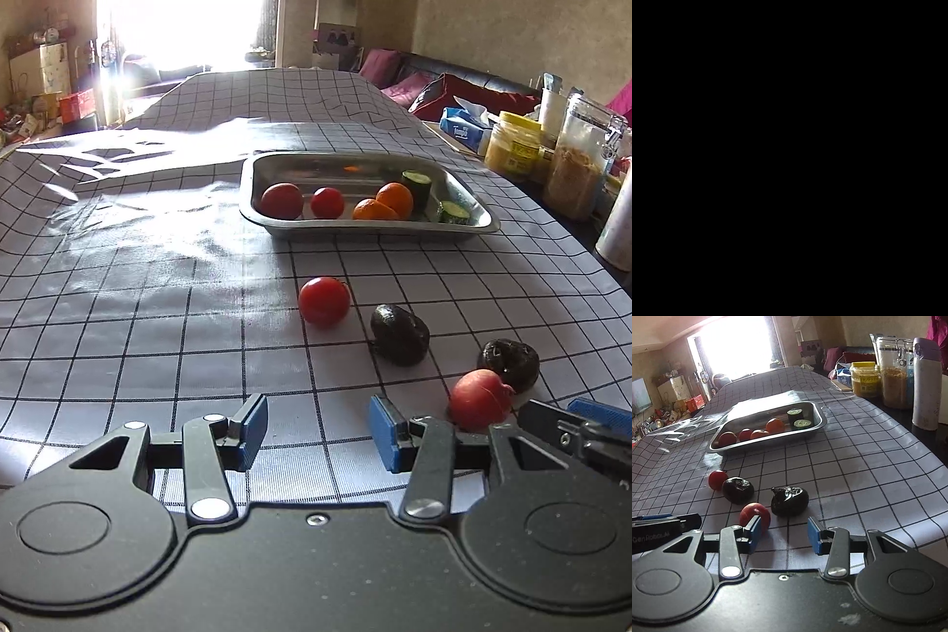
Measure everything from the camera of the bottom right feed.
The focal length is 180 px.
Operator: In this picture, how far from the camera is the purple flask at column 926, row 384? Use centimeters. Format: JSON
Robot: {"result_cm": 23.7}
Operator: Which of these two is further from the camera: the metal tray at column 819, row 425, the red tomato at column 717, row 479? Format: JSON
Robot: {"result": "metal tray"}
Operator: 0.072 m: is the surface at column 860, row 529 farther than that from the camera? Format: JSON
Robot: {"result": true}
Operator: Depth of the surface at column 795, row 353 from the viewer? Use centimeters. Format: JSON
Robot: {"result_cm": 346.3}
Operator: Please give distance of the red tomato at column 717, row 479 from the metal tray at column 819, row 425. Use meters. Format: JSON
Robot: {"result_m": 0.197}
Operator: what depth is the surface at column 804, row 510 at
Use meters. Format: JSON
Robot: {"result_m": 0.213}
